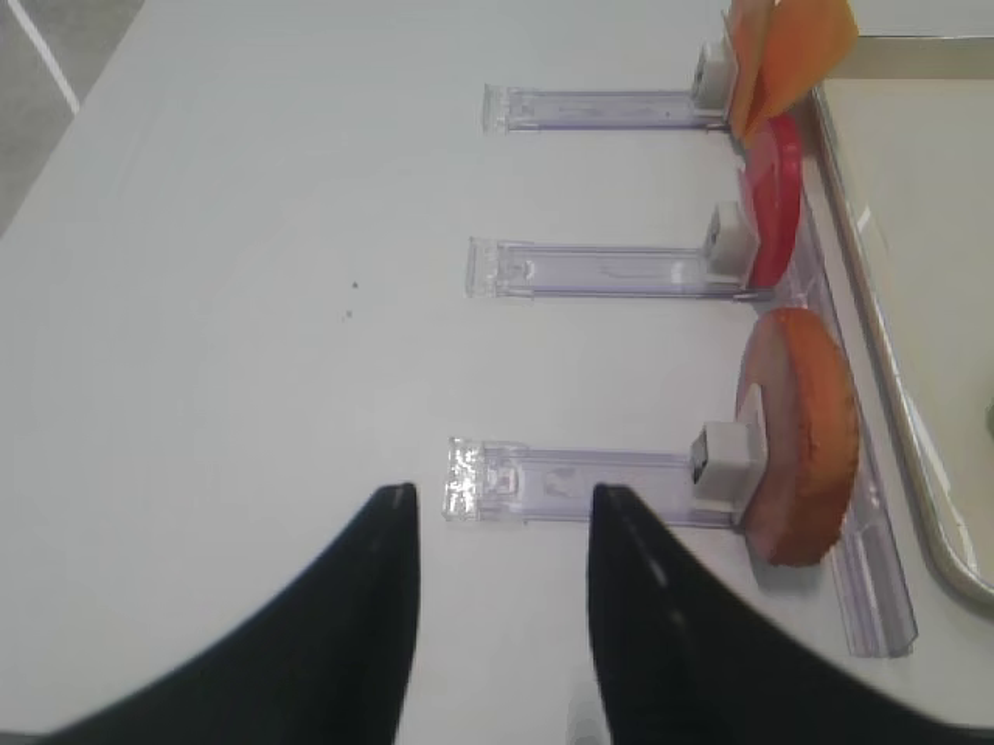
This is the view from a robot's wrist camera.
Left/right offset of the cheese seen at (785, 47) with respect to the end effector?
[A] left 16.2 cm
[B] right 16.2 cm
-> [B]
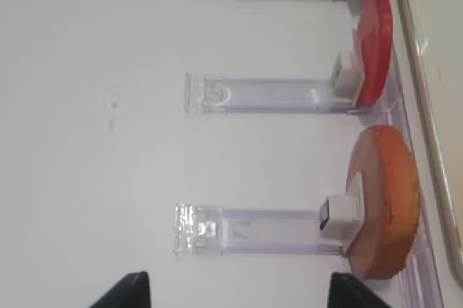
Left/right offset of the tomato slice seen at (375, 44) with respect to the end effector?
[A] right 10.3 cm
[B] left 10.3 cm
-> [A]
